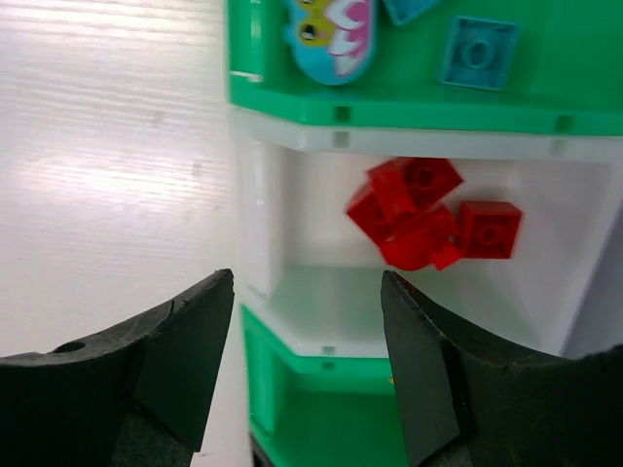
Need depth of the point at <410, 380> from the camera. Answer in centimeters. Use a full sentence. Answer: The estimated depth of the point at <410, 380> from the camera is 9.9cm.
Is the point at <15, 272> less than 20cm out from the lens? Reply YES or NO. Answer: NO
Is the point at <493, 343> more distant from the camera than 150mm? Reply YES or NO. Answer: NO
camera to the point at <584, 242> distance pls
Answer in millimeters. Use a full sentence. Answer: Looking through the camera, the point at <584, 242> is about 174mm away.
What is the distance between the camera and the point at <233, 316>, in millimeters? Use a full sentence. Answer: Seen from the camera, the point at <233, 316> lies at a depth of 289mm.
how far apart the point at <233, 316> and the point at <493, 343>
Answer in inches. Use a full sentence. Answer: As the crow flies, the point at <233, 316> to the point at <493, 343> is 9.4in.
